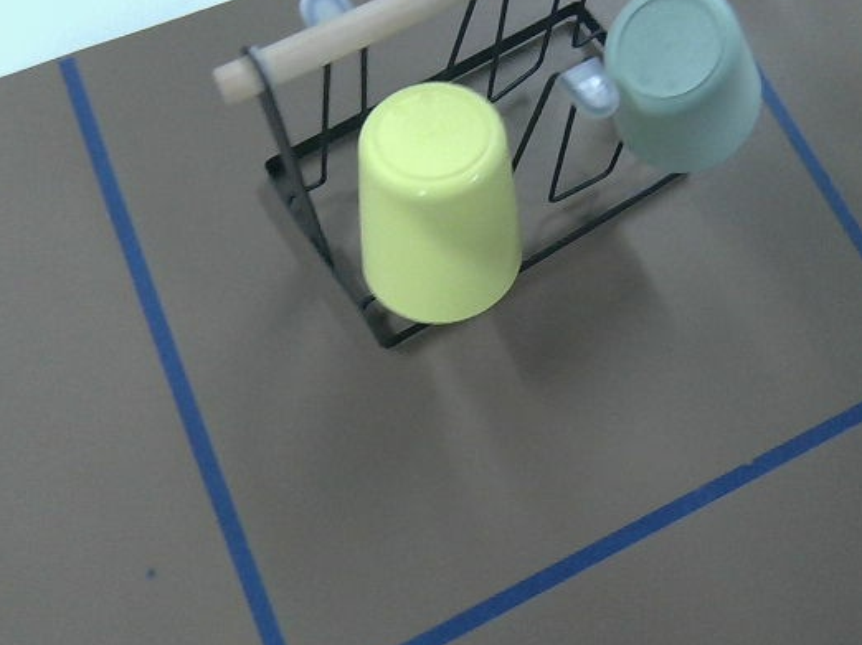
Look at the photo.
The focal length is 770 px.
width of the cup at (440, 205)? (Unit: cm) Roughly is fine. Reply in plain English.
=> Just about 7 cm.
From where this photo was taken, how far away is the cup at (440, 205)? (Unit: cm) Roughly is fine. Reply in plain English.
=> I'd estimate 31 cm.
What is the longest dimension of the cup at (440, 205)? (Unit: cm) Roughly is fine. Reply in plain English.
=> My estimate is 11 cm.
